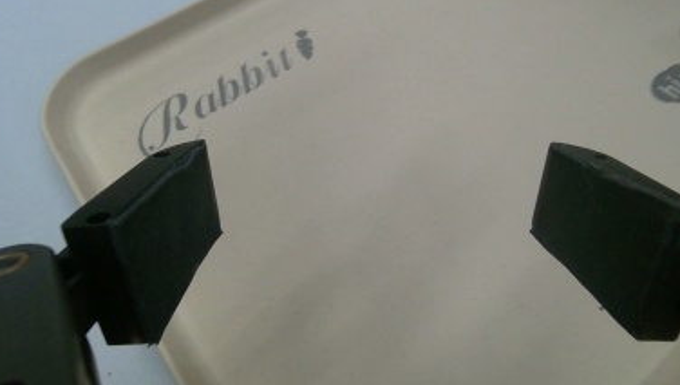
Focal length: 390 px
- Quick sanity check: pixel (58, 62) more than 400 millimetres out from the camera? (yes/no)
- No
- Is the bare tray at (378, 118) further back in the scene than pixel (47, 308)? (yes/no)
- Yes
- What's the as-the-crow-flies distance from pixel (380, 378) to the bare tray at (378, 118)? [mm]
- About 116 millimetres
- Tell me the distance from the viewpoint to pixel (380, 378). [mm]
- About 147 millimetres
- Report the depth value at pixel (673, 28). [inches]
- About 8.4 inches
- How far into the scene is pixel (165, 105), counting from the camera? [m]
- About 0.194 metres
